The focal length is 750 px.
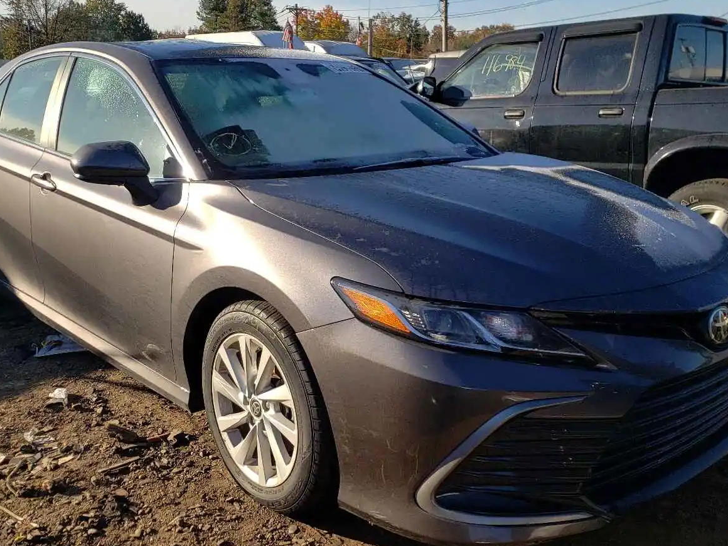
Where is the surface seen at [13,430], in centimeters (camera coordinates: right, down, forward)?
(-155, 70, 328)

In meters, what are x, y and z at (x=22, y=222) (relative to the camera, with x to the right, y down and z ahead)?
(-1.73, -0.26, 3.75)

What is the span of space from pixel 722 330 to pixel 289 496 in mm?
1463

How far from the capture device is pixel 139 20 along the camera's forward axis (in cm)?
5565

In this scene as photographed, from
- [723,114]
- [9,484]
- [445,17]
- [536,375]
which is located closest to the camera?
[536,375]

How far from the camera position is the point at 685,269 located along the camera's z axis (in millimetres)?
2402

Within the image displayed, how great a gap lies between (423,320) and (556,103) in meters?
4.44

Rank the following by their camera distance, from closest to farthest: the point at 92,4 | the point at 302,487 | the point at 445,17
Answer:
the point at 302,487, the point at 445,17, the point at 92,4

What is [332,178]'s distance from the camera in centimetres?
289

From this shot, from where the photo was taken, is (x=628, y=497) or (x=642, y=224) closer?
(x=628, y=497)

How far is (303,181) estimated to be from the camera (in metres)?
2.82

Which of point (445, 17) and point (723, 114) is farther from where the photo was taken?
point (445, 17)

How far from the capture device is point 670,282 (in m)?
2.30

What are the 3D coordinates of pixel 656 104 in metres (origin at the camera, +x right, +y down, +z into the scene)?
(2.11, -1.22, 5.50)

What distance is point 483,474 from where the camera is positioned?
2060 millimetres

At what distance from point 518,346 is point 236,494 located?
131cm

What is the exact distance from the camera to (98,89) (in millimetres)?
3444

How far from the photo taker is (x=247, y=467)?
2.66 meters

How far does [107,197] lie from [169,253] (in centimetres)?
53

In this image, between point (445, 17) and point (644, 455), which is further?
point (445, 17)

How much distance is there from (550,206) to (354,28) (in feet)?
187

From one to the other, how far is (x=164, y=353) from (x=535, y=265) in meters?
1.51

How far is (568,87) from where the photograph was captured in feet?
19.8
